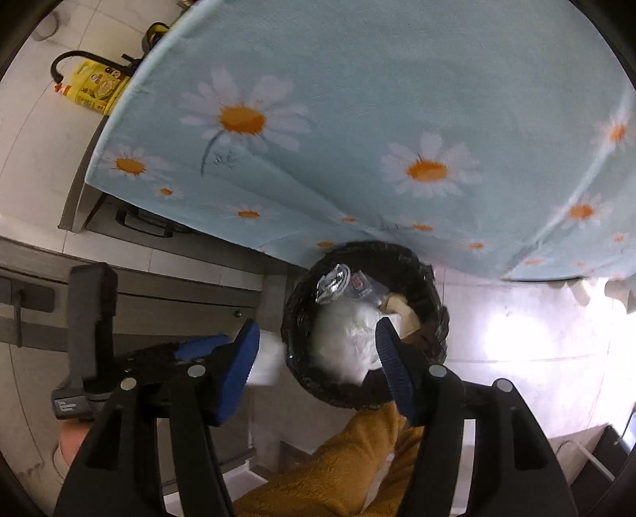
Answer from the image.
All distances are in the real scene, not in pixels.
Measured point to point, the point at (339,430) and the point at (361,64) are 1074 millimeters apart.
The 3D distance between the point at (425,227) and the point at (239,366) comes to 190 millimeters.
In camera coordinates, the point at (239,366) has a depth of 91 millimeters.
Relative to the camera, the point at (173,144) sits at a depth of 110 millimeters.
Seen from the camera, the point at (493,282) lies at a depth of 664 millimeters.
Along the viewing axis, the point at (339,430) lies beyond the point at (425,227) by 623 millimeters.
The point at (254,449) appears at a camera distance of 1016 millimeters.
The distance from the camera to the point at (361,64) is 58 millimeters.
